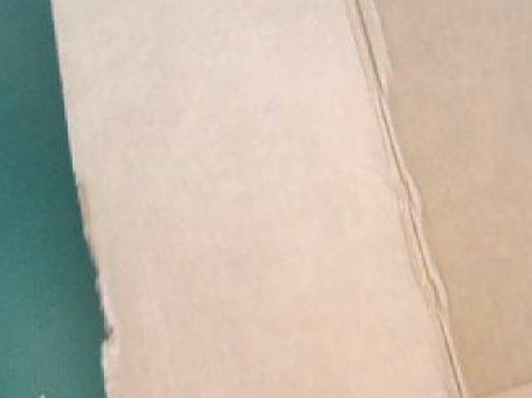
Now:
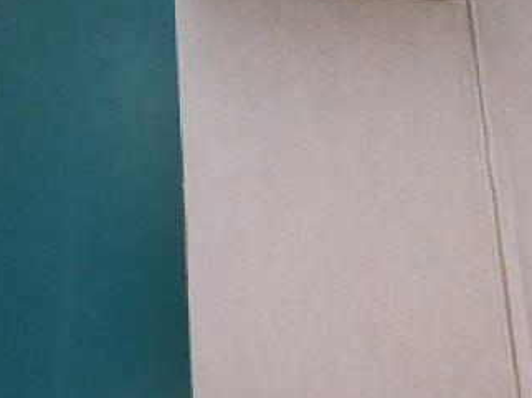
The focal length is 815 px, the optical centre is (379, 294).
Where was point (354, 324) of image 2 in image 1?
[230, 84]
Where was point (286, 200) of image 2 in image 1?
[162, 12]
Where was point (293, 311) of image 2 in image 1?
[174, 83]
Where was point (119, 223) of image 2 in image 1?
[10, 59]
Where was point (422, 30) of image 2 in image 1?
out of view
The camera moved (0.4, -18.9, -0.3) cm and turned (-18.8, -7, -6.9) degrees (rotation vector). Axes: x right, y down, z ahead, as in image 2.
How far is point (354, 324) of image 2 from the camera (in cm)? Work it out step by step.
In image 1: (230, 84)
Lens distortion: small
Corrected for the turn = (230, 84) rotated by (18.8, 7, 6.9) degrees = (364, -248)
Shift in y = -248 − 324 = -572 px
Pixels from centre = -248 − 294 = -542 px
Depth = (focal length × move down − pixels from centre × move ahead) / shift = (815 × (-18.9) − (-542) × (-0.3)) / (-572) = (-15403.5 − 162.6) / (-572) = -15566.1 / (-572) = 27.2 cm
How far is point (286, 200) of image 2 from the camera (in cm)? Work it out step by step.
In image 1: (162, 12)
Lens distortion: small
Corrected for the turn = (162, 12) rotated by (18.8, 7, 6.9) degrees = (293, -351)
Shift in y = -351 − 200 = -551 px
Pixels from centre = -351 − 294 = -645 px
Depth = (focal length × move down − pixels from centre × move ahead) / shift = (815 × (-18.9) − (-645) × (-0.3)) / (-551) = (-15403.5 − 193.5) / (-551) = -15597 / (-551) = 28.3 cm
